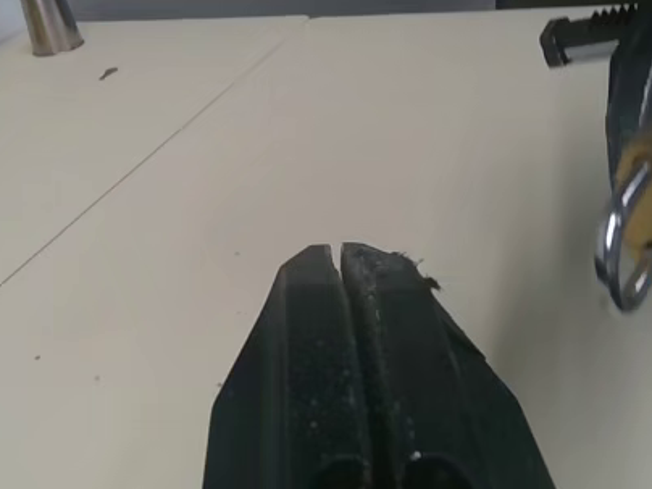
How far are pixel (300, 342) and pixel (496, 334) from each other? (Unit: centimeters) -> around 18.7 centimeters
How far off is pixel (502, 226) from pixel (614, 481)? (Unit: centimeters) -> around 13.2 centimeters
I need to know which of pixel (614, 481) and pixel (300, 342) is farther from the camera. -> pixel (614, 481)
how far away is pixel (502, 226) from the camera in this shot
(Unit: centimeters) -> around 29.9 centimeters
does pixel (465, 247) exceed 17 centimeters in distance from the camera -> yes
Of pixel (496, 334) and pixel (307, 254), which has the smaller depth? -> pixel (307, 254)
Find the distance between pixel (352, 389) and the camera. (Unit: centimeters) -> around 6.5 centimeters
